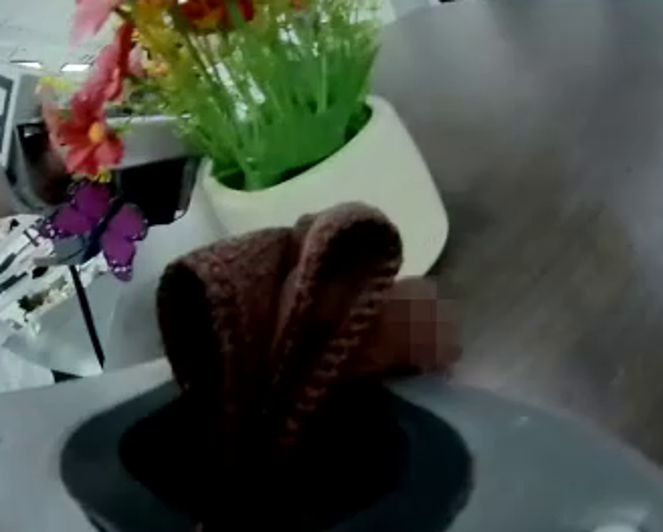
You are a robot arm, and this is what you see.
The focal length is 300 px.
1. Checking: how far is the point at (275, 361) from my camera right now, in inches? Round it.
It's roughly 3 inches from the lens.
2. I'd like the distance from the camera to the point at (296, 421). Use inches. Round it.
Looks like 3 inches.
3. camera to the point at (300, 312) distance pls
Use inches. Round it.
Approximately 3 inches.
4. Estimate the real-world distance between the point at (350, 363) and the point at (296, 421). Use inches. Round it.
I'd say 1 inch.
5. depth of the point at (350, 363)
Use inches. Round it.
Close to 3 inches.
